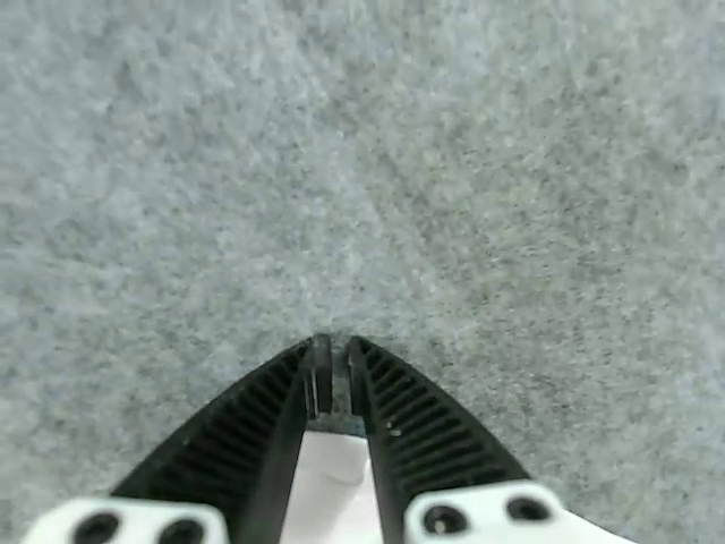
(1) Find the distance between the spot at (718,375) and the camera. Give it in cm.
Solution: 13.7 centimeters
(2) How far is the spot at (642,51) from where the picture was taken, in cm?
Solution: 11.0 centimeters
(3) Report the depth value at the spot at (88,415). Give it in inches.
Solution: 4.6 inches
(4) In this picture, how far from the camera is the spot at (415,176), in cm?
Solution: 11.1 centimeters
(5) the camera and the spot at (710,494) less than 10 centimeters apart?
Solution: no
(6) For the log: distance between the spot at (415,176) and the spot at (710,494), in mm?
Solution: 130 millimeters
